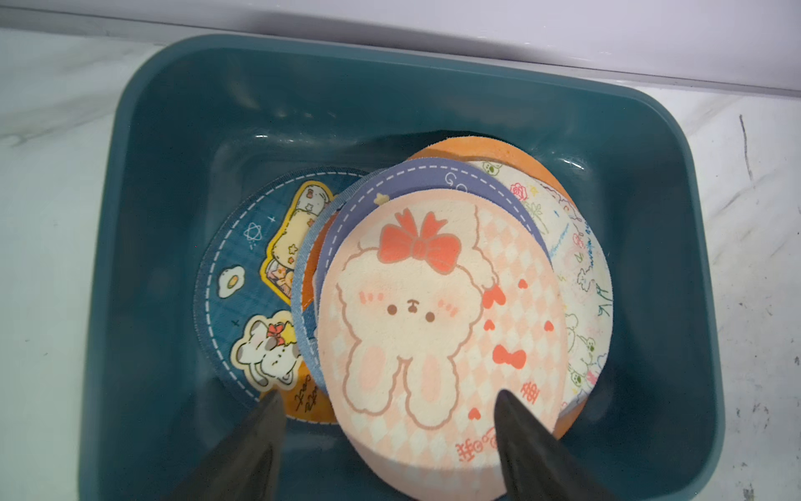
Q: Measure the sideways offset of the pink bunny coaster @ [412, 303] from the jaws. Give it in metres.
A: right by 0.011m
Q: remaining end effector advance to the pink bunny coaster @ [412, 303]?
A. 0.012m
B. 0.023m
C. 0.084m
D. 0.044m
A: C. 0.084m
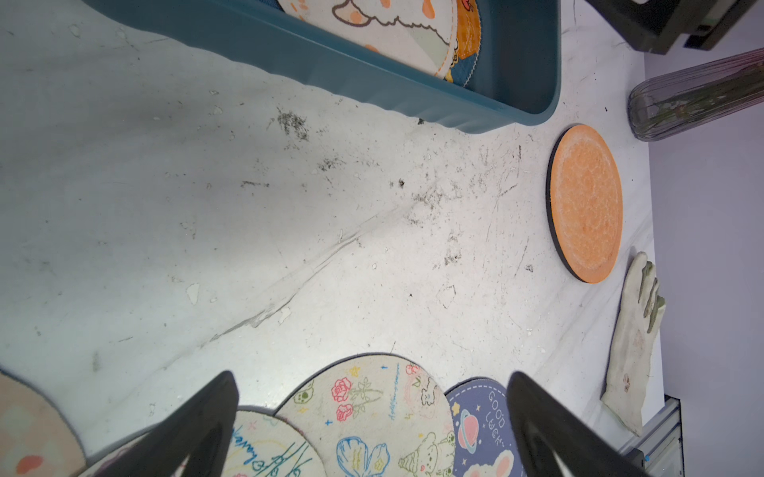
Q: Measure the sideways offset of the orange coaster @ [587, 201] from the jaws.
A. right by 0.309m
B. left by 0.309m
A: A. right by 0.309m
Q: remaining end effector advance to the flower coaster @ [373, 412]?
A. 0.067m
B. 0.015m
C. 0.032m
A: A. 0.067m
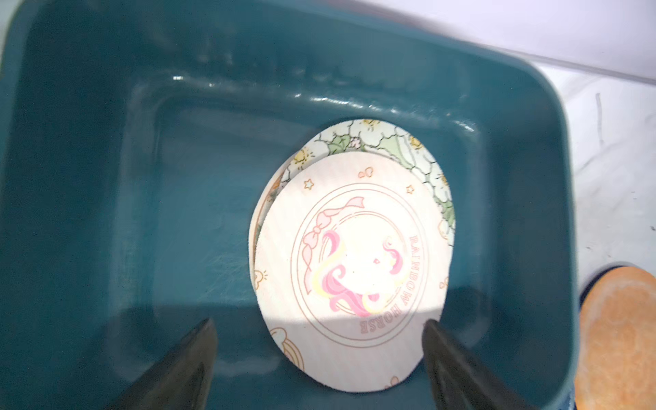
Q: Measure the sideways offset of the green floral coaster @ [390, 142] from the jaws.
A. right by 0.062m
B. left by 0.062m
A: A. right by 0.062m
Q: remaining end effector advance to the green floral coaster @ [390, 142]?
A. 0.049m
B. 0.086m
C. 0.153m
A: C. 0.153m
